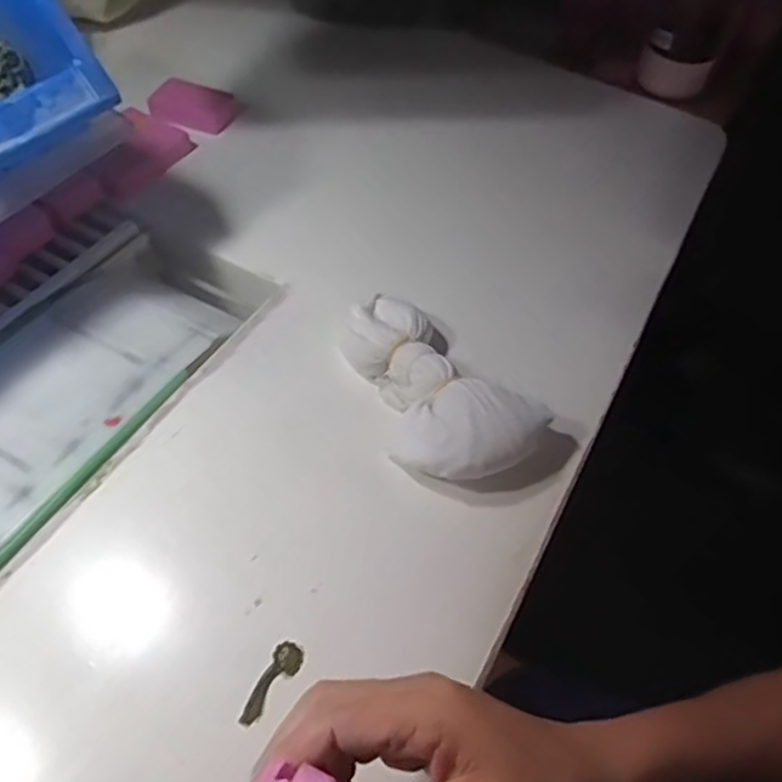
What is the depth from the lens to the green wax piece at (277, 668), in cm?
36.4
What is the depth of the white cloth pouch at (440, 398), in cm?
46.2
